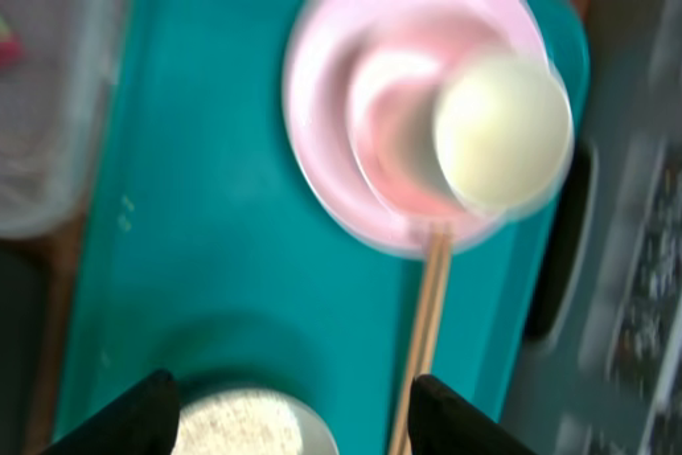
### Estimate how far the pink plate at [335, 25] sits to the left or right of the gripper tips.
Right 0.023 m

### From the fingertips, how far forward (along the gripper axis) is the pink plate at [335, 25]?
0.211 m

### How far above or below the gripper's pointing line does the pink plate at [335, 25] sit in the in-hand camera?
Up 0.074 m

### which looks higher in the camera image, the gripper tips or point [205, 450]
The gripper tips

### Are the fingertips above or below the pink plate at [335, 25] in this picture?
Below

